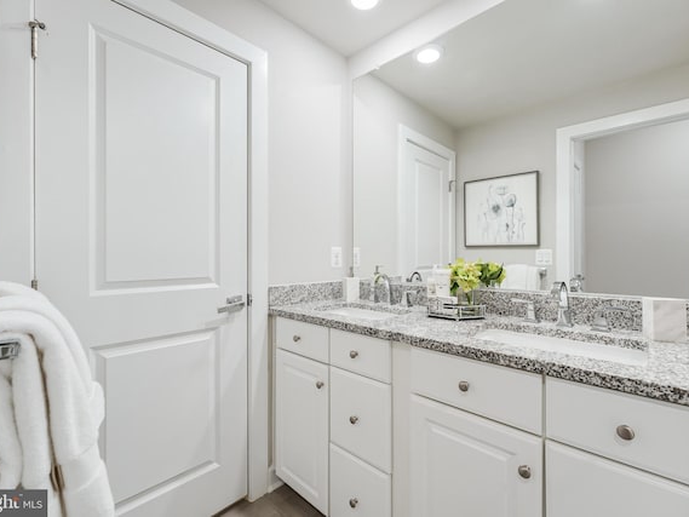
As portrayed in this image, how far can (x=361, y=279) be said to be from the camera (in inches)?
82.4

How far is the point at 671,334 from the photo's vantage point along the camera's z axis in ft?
3.37

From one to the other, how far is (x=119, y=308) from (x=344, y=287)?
1.10 metres

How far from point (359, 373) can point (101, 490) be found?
0.85 meters

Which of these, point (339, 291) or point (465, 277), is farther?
point (339, 291)

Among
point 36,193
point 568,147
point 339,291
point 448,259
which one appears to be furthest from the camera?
point 339,291

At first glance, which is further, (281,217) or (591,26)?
(281,217)

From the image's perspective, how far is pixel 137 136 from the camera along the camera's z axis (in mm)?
1318

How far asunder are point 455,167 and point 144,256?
141cm

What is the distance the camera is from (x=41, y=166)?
3.69 ft

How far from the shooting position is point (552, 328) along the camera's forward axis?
1.20 meters

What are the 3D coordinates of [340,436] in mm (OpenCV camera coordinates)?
(-13, 701, 1361)

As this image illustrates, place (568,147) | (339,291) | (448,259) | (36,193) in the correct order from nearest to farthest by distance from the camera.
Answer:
1. (36,193)
2. (568,147)
3. (448,259)
4. (339,291)

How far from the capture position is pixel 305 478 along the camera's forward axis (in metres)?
1.51

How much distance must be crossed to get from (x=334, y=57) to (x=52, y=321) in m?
2.03

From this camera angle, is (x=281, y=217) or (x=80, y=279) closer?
(x=80, y=279)

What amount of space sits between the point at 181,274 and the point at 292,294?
57 centimetres

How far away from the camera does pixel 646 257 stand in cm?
119

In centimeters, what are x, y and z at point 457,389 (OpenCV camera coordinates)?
(34, 39, 102)

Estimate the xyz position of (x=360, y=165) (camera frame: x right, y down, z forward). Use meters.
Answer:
(0.10, -0.56, 2.09)

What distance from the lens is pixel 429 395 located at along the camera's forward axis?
109 centimetres

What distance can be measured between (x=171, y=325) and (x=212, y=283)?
233 millimetres

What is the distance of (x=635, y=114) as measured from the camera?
120 cm
